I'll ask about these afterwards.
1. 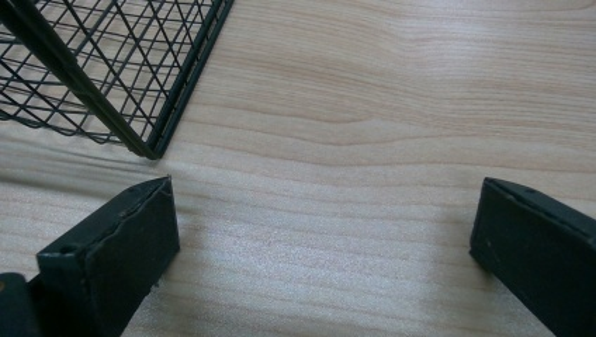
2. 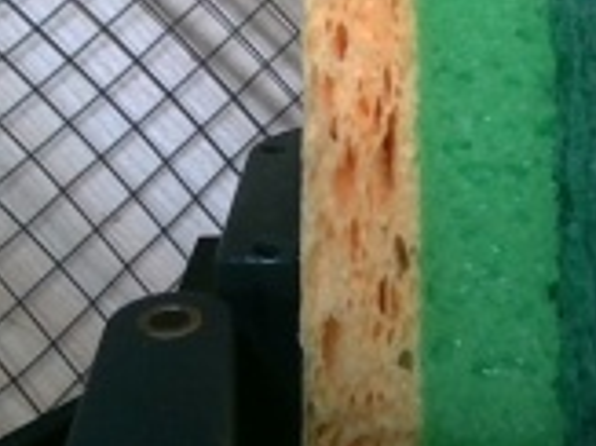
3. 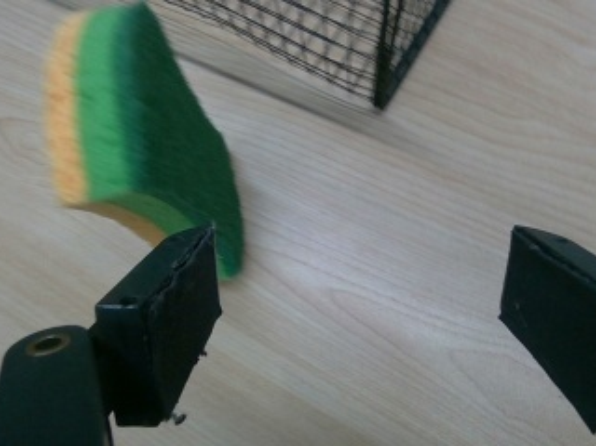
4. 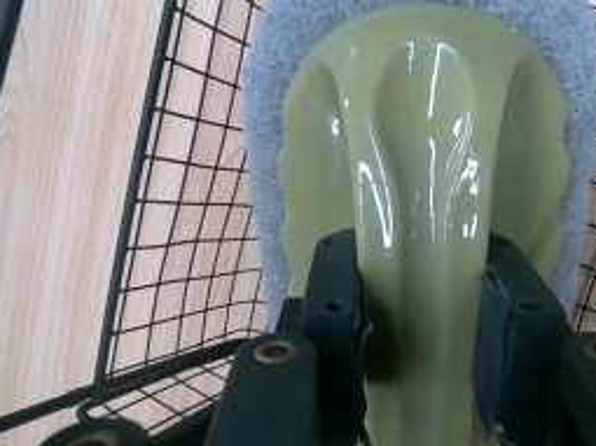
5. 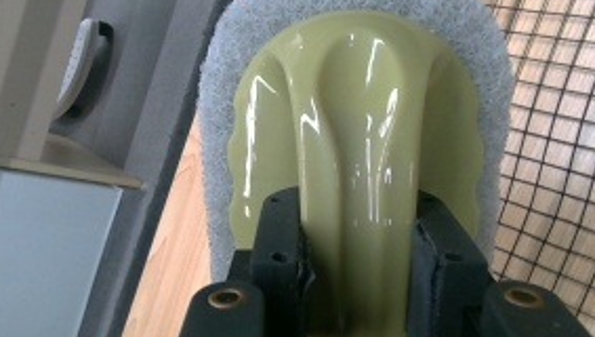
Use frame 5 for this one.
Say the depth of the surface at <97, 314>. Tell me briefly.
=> Its depth is about 1385 mm.
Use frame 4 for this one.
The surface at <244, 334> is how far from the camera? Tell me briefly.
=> I'd say 224 mm.
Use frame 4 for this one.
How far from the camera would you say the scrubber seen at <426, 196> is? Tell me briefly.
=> It's about 82 mm away.
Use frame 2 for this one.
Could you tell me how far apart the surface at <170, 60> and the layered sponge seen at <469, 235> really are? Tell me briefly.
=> ~174 mm
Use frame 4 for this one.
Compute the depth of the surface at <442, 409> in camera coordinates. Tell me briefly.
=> 85 mm.
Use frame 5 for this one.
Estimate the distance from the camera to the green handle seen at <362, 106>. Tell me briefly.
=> 86 mm from the camera.
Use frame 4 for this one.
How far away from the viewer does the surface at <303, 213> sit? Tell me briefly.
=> Looks like 107 mm.
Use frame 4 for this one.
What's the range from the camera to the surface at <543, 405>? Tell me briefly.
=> Around 73 mm.
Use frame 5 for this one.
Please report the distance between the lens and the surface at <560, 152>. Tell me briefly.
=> Around 237 mm.
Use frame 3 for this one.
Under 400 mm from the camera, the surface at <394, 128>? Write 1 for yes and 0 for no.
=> 1
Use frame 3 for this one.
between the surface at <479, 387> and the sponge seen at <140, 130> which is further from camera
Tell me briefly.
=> The surface at <479, 387> is the farther one.
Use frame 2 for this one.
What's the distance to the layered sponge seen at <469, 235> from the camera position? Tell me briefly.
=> Maybe 62 mm.
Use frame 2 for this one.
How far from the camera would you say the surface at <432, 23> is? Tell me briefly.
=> It's roughly 64 mm from the lens.
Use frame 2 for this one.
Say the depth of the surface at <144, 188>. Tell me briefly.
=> About 217 mm.
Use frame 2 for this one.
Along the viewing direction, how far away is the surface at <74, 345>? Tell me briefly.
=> 210 mm.
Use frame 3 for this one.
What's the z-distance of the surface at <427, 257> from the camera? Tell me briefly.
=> The camera is 186 mm from the surface at <427, 257>.
